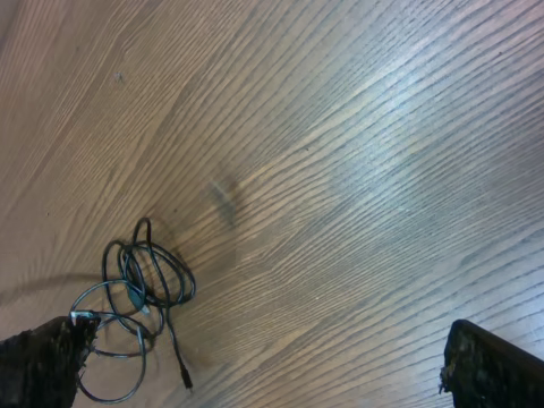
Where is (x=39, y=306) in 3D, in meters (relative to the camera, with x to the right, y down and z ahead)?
(-0.403, 0.178, 0.628)

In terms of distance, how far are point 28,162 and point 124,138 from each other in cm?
21.2

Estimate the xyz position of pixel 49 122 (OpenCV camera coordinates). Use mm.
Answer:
(-310, -113, 505)

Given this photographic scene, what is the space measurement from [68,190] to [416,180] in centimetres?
46.2

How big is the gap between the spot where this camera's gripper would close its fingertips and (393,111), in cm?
25.4

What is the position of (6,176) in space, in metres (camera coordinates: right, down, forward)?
(-0.428, -0.045, 0.583)

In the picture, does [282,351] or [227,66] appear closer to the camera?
[227,66]

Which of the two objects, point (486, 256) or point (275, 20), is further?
point (275, 20)

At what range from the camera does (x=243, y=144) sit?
0.372 metres

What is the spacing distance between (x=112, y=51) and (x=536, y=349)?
0.511m

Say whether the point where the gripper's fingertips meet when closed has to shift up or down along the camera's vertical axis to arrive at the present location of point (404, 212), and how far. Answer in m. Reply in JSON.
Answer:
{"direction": "up", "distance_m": 0.027}

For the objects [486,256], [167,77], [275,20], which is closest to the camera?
[486,256]

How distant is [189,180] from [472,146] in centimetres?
28.0

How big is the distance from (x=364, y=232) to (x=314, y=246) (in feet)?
0.171

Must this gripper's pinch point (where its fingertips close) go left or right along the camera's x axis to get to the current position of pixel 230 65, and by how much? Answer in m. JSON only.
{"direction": "left", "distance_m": 0.039}

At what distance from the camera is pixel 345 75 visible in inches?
12.28

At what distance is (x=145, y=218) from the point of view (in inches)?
18.03

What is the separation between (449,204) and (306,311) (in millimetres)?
177

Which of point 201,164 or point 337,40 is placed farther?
point 201,164

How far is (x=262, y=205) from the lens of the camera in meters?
0.378

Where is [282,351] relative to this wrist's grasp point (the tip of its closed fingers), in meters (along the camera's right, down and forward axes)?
(0.013, 0.130, 0.315)

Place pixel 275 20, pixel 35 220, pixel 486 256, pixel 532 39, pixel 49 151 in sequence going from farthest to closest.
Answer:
pixel 35 220 → pixel 49 151 → pixel 275 20 → pixel 486 256 → pixel 532 39

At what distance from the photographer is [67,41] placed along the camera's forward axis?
453mm

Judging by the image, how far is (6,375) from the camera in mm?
66

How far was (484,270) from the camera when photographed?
0.974 feet

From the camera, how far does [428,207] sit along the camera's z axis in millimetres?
306

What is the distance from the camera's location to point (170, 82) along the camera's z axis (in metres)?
0.395
